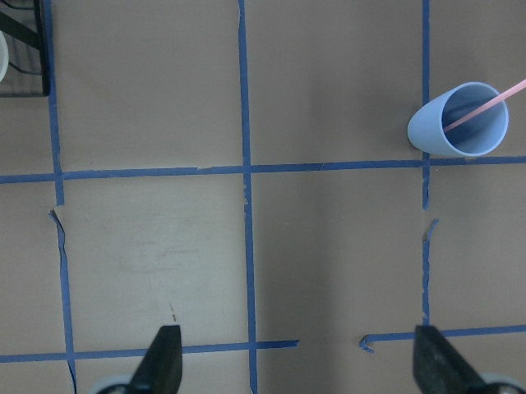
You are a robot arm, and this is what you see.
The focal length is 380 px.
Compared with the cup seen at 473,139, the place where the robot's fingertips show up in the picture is lower.
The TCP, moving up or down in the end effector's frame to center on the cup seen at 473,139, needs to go 4 inches up.
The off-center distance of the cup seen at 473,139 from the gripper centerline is 9 inches to the right.
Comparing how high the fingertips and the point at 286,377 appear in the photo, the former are higher.
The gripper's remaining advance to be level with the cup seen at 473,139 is 12 inches.
